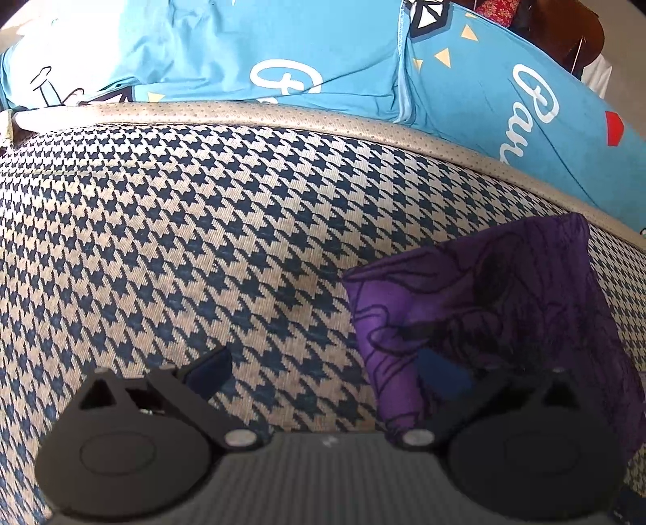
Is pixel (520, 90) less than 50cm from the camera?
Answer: yes
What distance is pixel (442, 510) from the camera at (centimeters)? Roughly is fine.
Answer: 4cm
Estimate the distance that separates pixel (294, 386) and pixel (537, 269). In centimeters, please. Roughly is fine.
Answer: 17cm
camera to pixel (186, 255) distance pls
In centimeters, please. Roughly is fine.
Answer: 20cm
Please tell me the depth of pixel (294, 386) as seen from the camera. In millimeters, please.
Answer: 169mm
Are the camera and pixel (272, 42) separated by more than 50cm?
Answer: no
